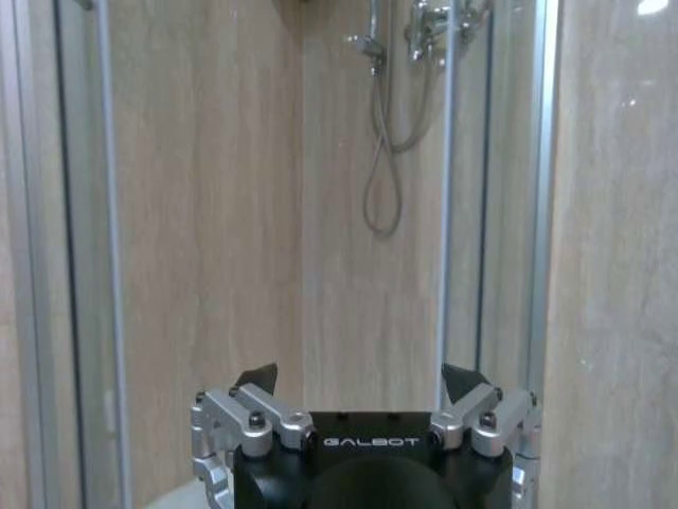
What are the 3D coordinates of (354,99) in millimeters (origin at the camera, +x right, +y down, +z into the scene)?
(36, -418, 1207)

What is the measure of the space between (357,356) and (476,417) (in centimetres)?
111.3

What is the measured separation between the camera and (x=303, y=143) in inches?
54.30

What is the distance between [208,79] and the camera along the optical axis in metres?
1.085

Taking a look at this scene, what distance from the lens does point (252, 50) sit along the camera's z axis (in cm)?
119.8

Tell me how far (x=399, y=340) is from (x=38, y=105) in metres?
1.041

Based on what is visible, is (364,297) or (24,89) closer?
(24,89)

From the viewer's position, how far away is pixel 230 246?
1.179 metres

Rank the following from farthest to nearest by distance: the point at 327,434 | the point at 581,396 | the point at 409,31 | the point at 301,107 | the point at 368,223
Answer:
the point at 301,107
the point at 368,223
the point at 409,31
the point at 581,396
the point at 327,434

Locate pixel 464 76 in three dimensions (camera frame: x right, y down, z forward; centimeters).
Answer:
(33.0, -37.3, 94.3)

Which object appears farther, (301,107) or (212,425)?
(301,107)

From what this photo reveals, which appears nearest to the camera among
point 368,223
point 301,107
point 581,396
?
point 581,396

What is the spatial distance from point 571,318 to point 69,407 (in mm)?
1204

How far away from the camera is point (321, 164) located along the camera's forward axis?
4.327ft

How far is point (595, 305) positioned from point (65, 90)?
1.288 m

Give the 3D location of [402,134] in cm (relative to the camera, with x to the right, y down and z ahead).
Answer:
(18.4, -29.5, 109.2)

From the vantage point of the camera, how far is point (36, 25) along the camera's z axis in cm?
75.6

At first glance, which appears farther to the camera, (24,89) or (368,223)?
(368,223)

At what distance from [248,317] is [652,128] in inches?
46.17

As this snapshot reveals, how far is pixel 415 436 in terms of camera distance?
13.2cm

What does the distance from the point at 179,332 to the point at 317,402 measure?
56.9 cm

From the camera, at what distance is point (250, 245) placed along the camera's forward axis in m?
1.237

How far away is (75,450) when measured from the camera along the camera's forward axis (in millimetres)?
815
